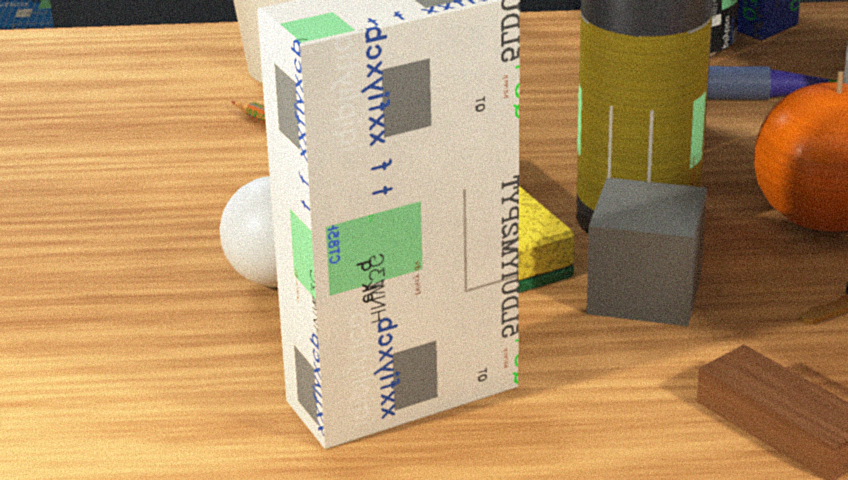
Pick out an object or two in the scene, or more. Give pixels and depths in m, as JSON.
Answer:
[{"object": "block", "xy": [646, 251], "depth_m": 0.789}]

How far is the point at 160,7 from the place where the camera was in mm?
1444

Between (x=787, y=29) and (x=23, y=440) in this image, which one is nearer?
(x=23, y=440)

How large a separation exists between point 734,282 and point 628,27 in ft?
0.418

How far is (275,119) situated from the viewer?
0.683 m

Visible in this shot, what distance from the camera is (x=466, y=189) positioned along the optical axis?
27.72 inches

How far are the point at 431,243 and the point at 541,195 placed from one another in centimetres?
21.0

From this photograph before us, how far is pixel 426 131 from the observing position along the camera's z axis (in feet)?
2.241

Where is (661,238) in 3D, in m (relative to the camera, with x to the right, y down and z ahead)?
(0.102, -0.001, 0.783)

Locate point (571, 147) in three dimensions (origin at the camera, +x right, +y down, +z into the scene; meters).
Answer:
(0.077, -0.048, 0.953)

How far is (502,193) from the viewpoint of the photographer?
0.713 meters

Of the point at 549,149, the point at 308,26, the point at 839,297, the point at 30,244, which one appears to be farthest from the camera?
the point at 549,149

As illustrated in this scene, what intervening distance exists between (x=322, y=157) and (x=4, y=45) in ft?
1.564

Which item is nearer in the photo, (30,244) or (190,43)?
(30,244)

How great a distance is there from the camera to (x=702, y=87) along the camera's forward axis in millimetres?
835

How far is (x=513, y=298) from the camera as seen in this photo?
0.741 metres

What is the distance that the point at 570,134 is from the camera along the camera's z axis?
96.6 centimetres

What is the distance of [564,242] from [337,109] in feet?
0.651
